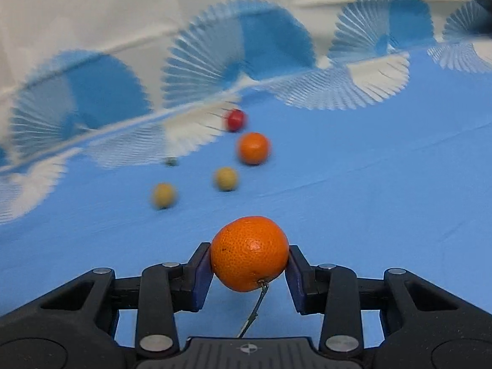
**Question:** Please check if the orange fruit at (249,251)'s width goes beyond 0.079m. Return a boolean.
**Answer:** false

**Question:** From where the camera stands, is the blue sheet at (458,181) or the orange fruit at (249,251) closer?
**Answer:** orange fruit

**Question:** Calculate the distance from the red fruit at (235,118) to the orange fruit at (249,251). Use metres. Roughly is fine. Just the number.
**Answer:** 0.32

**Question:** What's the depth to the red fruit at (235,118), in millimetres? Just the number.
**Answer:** 425

